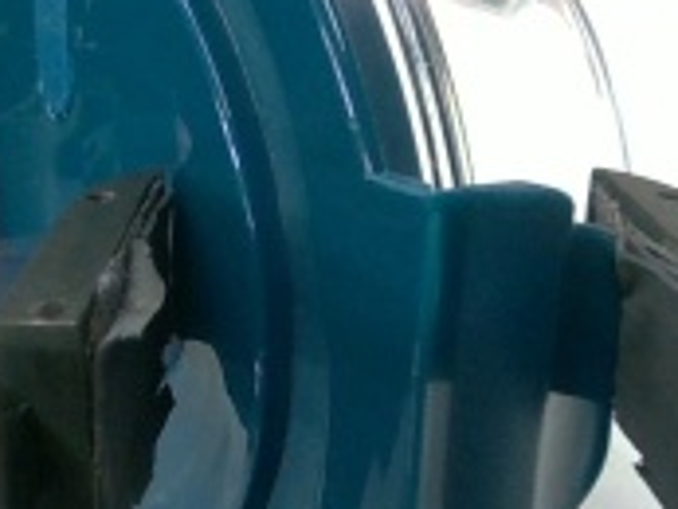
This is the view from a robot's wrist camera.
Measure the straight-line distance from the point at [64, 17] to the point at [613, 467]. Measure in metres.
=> Best guess: 0.298 m.
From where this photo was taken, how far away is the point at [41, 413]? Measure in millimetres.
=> 70 mm, roughly.
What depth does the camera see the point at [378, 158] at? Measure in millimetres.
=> Estimated at 76 mm.
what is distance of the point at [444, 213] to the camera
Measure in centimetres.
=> Maybe 7.1 cm.
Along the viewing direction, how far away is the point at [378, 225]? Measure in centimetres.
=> Roughly 7.6 cm.
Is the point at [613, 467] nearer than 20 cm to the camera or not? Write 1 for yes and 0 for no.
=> 0
